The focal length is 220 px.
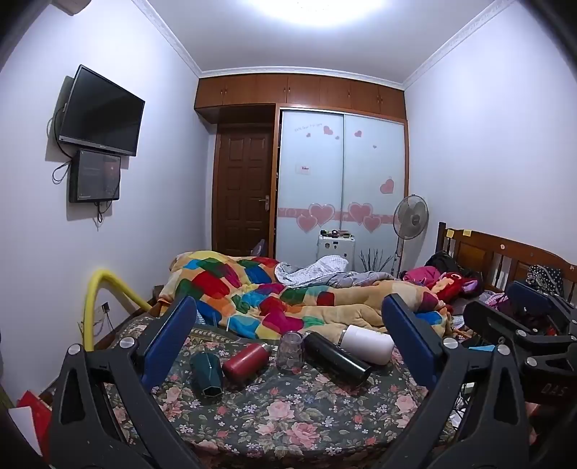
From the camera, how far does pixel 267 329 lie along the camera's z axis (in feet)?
2.47

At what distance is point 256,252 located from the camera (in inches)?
111.13

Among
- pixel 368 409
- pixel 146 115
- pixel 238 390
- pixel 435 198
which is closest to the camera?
pixel 368 409

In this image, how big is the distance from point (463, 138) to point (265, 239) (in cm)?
254.2

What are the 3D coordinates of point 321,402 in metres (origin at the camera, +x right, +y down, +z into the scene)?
(0.068, 0.360, 0.364)

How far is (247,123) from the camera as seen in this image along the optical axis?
2850 millimetres

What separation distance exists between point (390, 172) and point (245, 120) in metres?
2.00

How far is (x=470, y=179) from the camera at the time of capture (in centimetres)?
122.7

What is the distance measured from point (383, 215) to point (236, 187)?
1.96 m

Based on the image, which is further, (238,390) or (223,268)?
(223,268)

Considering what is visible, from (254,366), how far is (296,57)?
2643 millimetres

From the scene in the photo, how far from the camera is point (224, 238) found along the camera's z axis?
3.08m

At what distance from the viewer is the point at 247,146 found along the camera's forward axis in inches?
113.98

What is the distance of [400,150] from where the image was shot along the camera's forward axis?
7.417ft

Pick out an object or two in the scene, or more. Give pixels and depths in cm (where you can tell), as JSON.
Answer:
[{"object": "red flask", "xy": [245, 360], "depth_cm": 43.4}, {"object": "white flask", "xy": [367, 342], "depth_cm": 47.3}, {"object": "wooden headboard", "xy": [505, 256]}, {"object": "colourful quilt", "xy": [252, 292], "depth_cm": 109.1}, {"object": "floral cloth", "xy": [288, 414], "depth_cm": 33.4}, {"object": "dark green faceted cup", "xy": [207, 375], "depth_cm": 36.7}]

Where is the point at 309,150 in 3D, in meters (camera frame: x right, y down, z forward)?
(0.224, -0.891, 2.309)

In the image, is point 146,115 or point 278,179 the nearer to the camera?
point 146,115

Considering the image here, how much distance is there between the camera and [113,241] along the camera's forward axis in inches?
45.93
